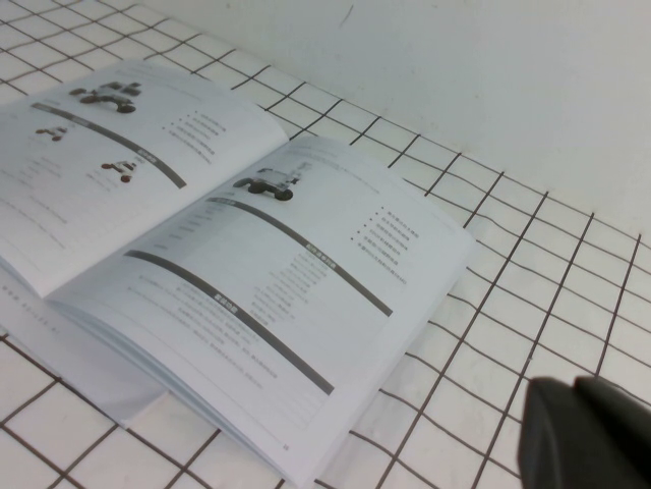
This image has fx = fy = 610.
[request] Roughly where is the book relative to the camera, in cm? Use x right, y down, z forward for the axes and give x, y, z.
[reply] [-7.0, 0.5, 42.6]
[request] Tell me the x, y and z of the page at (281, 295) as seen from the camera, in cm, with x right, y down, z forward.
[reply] [-2.9, 2.6, 42.2]
